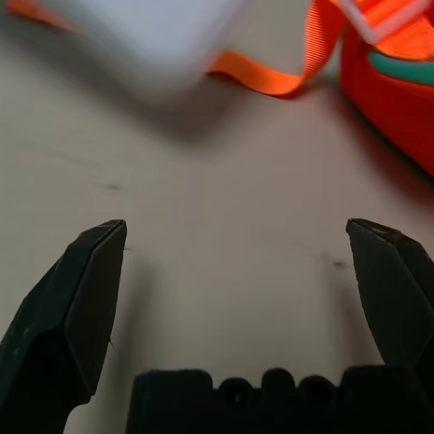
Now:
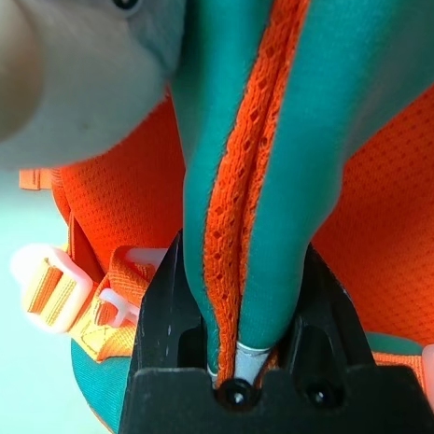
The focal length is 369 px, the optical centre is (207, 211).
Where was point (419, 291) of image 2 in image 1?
out of view
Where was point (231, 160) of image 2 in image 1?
out of view
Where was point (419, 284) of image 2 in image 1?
out of view
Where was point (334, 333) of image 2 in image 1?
moved
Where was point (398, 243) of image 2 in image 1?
out of view
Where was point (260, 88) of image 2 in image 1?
out of view
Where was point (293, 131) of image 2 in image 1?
out of view
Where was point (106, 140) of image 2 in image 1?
out of view
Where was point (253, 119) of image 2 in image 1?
out of view
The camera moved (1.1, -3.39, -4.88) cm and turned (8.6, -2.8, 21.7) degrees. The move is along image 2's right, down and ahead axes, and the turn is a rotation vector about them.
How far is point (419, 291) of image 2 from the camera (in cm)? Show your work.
Match in image 1: out of view, so can't triangulate
Depth ≈ 12.1 cm
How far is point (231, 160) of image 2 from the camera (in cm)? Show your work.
Match in image 1: out of view, so can't triangulate
Depth ≈ 6.0 cm
